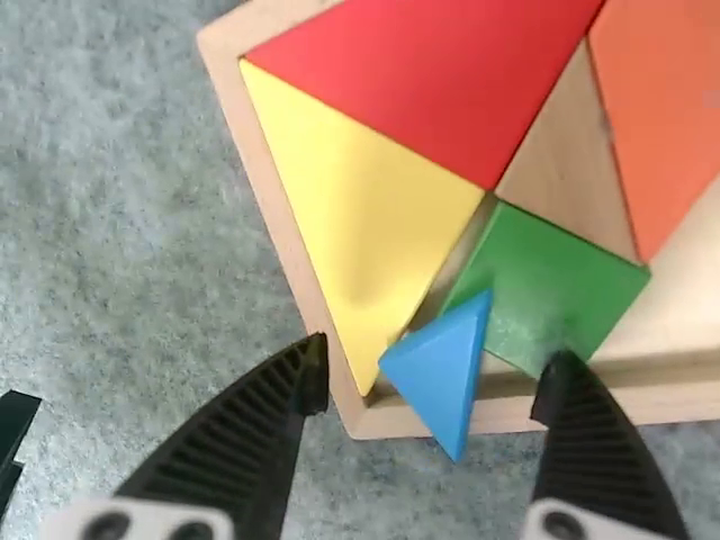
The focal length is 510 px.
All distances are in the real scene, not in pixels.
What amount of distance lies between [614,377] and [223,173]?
122 millimetres

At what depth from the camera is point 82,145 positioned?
17.3cm

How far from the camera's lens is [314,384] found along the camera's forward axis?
0.116 metres

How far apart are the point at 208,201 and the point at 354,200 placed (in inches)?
2.07

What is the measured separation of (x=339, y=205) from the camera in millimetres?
137

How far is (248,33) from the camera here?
12.8 centimetres

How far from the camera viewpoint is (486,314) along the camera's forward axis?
127 millimetres

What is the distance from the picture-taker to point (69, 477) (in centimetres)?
24.6

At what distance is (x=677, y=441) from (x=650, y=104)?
3.25 inches

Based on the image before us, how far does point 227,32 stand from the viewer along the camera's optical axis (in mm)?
130

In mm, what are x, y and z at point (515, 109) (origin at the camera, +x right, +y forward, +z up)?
(32, 112, 35)

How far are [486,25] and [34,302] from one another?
207 millimetres

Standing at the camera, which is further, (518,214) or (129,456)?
(129,456)

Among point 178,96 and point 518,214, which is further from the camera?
point 178,96

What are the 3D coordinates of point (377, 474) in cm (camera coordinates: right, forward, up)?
(0.2, 16.9, -6.8)

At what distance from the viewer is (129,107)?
6.29 inches

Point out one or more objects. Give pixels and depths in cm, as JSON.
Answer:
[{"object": "yellow triangle", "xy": [349, 214], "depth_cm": 13.7}, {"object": "green square", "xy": [540, 287], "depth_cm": 12.2}, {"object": "square wooden tray", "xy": [250, 146], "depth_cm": 14.0}, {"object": "red triangle", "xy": [439, 68], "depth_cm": 11.5}, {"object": "small blue triangle", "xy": [444, 348], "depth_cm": 13.0}]

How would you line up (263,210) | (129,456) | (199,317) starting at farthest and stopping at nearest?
(129,456) > (199,317) > (263,210)
